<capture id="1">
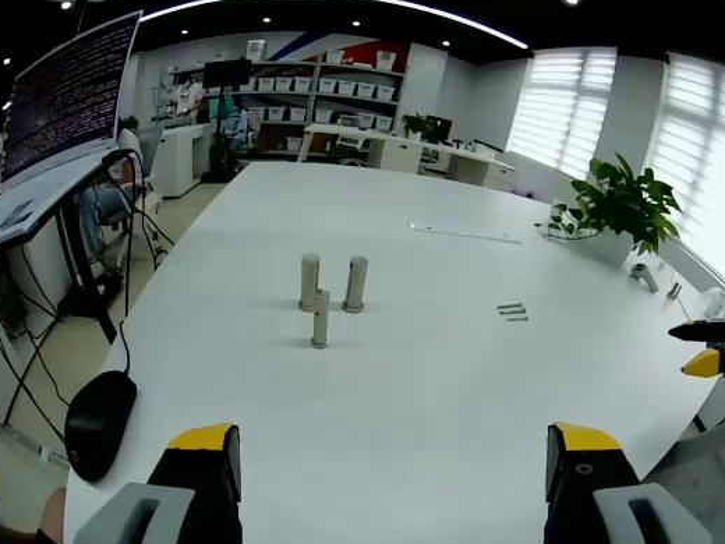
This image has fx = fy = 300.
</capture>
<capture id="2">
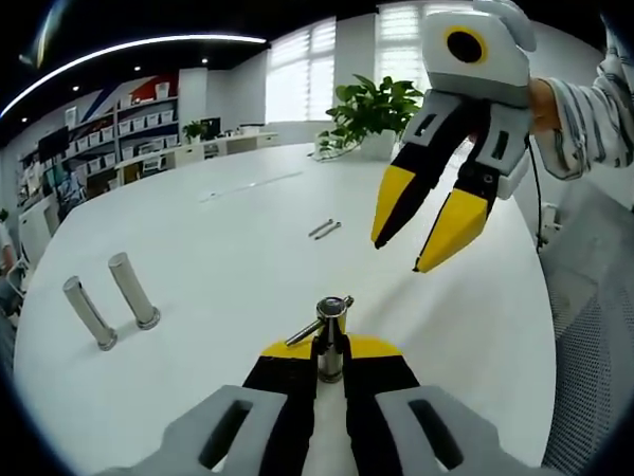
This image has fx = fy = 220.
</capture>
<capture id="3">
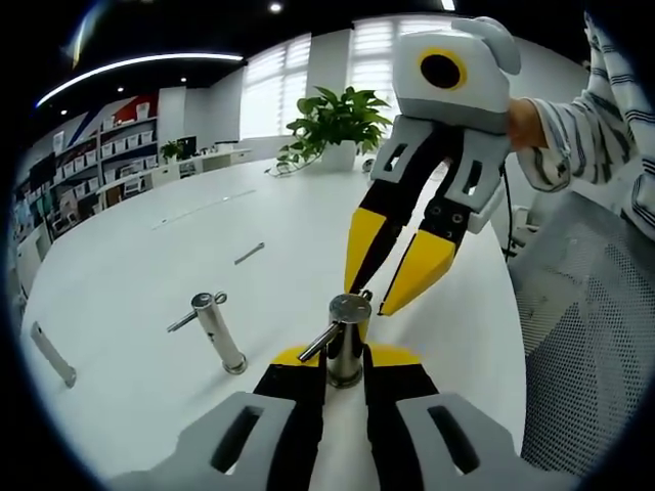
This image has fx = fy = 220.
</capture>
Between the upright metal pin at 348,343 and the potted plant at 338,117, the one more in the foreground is the upright metal pin.
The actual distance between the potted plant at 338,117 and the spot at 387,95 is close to 191.8 centimeters.
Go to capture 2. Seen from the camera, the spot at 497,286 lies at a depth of 18.4 centimeters.
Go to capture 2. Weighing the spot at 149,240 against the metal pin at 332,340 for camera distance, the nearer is the metal pin at 332,340.
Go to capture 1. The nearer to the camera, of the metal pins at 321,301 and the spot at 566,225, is the metal pins at 321,301.
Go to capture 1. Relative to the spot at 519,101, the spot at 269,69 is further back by 63.2 centimeters.
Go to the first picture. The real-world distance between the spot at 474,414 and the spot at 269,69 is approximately 553.9 centimeters.
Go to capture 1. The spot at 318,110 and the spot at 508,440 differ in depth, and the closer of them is the spot at 508,440.
